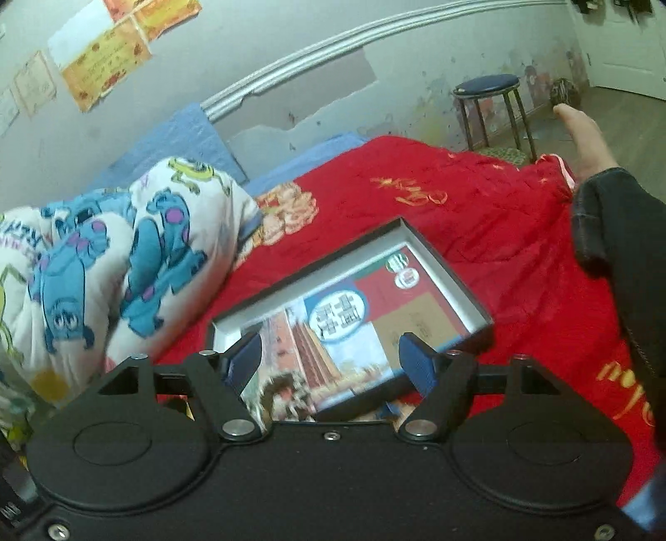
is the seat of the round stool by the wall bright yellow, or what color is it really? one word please blue
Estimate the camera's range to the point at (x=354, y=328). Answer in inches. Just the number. 13.8
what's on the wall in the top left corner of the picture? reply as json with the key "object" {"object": "sheets of paper"}
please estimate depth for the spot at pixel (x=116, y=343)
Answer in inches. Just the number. 18.4
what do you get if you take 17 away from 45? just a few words it's 28
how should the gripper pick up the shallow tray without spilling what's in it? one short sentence grip it firmly by the rim and keep it level as you lift.
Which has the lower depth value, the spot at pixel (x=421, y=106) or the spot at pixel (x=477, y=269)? spot at pixel (x=477, y=269)
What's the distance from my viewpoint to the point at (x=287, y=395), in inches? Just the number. 12.6
